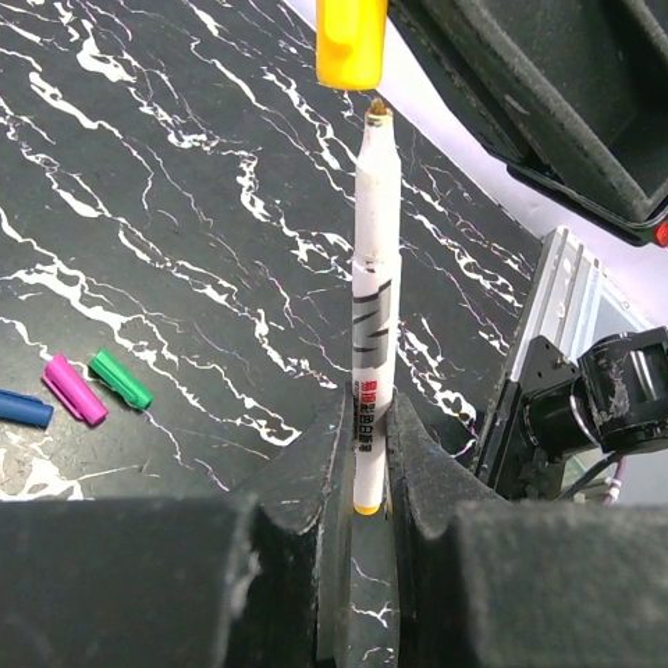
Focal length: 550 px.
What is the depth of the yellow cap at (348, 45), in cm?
8.2
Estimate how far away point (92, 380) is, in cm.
30.9
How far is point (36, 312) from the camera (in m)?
0.307
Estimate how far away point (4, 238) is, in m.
0.313
